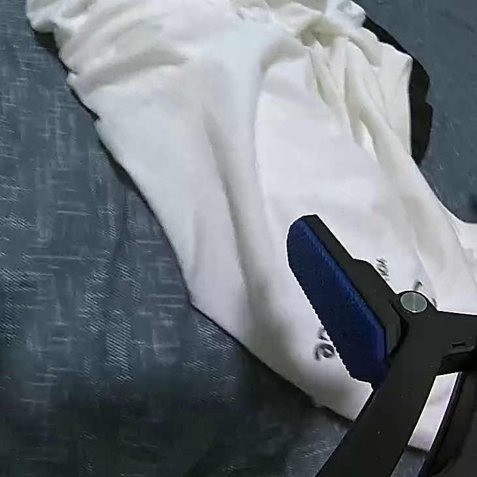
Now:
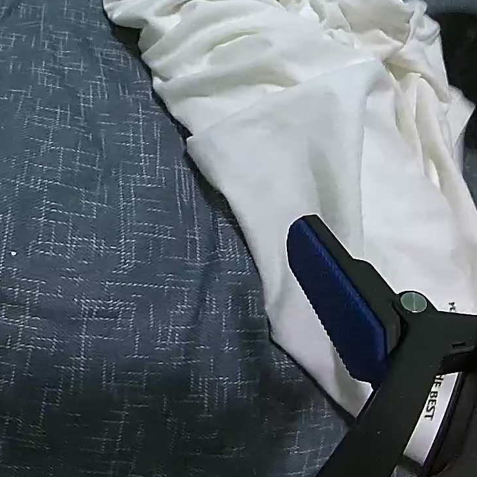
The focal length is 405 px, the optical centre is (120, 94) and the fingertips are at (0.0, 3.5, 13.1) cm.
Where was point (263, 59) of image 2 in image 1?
[155, 43]
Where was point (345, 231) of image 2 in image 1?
[243, 190]
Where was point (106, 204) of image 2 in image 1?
[24, 187]
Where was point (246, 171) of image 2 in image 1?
[145, 145]
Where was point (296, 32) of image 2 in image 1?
[190, 14]
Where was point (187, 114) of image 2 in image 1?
[96, 102]
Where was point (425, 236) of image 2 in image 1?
[345, 193]
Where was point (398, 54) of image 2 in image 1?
[324, 22]
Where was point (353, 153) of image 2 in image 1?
[244, 117]
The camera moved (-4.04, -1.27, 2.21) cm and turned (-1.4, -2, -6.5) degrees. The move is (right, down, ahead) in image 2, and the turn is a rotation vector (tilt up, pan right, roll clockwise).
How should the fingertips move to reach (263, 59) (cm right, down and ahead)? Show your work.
In image 1: (155, 43)
Lens distortion: too large to triangulate
Depth ≈ 19.0 cm
Right of the camera ≈ 7.0 cm
Down from the camera ≈ -1.7 cm
From the fingertips = (right, down, depth) − fingertips = (7.0, -1.7, 19.0) − (0.0, 3.5, 13.1) = (7.0, -5.2, 5.9) cm
Between the fingers? no
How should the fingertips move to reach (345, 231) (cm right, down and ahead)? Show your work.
In image 1: (243, 190)
Lens distortion: too large to triangulate
Depth ≈ 14.3 cm
Right of the camera ≈ 9.4 cm
Down from the camera ≈ 5.8 cm
From the fingertips = (right, down, depth) − fingertips = (9.4, 5.8, 14.3) − (0.0, 3.5, 13.1) = (9.4, 2.3, 1.2) cm
Between the fingers? no
